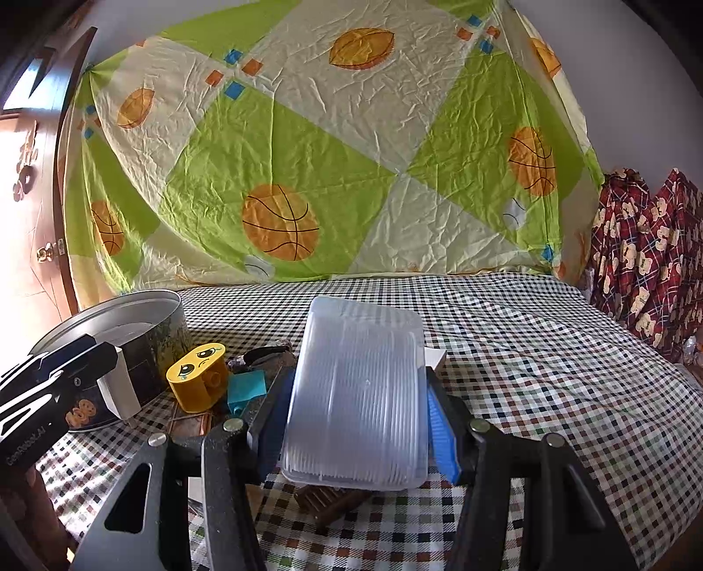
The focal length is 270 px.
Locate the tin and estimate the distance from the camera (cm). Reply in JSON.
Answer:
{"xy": [167, 334], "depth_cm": 22.9}

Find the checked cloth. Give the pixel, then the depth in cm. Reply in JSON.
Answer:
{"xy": [549, 374], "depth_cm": 21.2}

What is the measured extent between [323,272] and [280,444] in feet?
1.567

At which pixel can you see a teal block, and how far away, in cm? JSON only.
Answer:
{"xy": [246, 389], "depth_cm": 18.5}

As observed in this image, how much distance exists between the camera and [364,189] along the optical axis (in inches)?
18.47

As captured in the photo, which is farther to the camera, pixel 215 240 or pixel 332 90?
pixel 215 240

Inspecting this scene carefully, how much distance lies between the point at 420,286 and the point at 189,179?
52.2 cm

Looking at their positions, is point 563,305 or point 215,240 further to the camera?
point 215,240

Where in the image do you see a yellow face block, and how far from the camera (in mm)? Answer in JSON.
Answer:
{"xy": [198, 378], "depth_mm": 170}

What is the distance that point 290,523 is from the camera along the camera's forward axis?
11.0 centimetres

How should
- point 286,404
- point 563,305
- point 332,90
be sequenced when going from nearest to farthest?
point 286,404
point 563,305
point 332,90

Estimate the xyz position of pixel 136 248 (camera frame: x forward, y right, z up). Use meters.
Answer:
(0.502, -0.544, 0.135)

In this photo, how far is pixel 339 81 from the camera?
0.390 meters

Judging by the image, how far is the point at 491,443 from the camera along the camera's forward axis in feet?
0.197

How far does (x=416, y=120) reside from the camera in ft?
1.372

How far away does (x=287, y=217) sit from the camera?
1.599 ft

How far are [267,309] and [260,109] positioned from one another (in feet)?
1.287

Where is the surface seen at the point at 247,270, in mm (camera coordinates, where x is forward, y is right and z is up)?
(548, -232, 70)

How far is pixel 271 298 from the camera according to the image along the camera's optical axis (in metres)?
0.471

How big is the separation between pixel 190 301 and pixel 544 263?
760 millimetres

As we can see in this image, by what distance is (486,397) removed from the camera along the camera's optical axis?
0.662 ft
